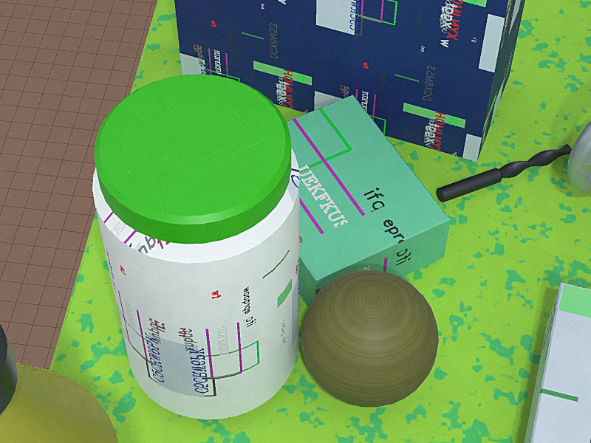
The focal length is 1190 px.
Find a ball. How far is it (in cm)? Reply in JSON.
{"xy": [369, 338], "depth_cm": 46.6}
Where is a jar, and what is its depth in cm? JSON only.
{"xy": [202, 241], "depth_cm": 40.0}
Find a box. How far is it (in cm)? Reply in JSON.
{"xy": [358, 201], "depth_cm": 53.4}
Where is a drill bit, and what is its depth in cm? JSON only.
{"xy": [498, 174], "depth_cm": 57.4}
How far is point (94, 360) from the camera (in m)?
0.520
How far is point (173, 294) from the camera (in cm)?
42.1
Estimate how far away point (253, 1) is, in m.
0.558
